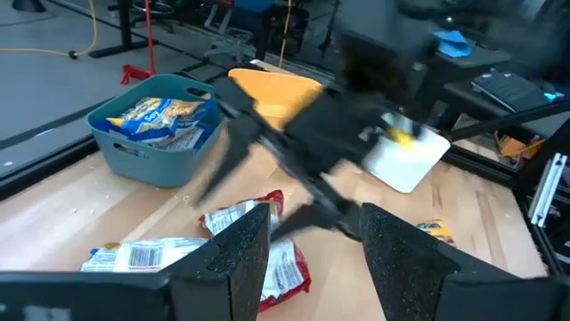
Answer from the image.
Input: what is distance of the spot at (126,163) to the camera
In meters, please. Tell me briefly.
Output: The spot at (126,163) lies at roughly 0.396m from the camera.
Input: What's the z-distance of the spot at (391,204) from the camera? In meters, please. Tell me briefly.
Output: The spot at (391,204) appears at a camera distance of 0.517m.
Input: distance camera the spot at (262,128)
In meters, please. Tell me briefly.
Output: Measured from the camera, the spot at (262,128) is 0.253m away.
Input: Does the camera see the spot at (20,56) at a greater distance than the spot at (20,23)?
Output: No
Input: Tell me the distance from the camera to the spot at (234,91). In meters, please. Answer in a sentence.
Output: Looking through the camera, the spot at (234,91) is about 0.258m away.
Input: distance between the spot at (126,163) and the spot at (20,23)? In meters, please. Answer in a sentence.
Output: In the real scene, the spot at (126,163) and the spot at (20,23) are separated by 3.451m, point to point.
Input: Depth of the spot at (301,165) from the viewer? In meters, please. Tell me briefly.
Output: Measured from the camera, the spot at (301,165) is 0.249m away.
